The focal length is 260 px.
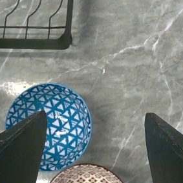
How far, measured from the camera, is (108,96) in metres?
0.40

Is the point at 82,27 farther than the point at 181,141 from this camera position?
Yes

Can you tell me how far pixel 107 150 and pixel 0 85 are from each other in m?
0.20

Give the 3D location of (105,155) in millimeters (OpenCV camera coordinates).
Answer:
(22, 97, 387)

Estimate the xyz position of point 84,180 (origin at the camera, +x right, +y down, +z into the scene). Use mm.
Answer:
(-9, 115, 331)

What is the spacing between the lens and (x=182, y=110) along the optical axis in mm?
385

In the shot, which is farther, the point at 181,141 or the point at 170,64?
the point at 170,64

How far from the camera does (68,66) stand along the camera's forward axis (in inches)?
16.14

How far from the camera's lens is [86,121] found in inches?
13.75

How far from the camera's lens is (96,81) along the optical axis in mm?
403

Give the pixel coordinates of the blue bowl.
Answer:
(51,124)

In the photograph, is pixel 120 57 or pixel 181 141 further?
pixel 120 57

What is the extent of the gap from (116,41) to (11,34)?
175 mm

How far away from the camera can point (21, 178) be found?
0.11 m

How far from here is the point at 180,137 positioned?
0.10 m

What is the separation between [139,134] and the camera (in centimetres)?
38.7

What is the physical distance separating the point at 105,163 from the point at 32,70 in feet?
0.61

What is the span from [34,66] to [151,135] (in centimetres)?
32.1
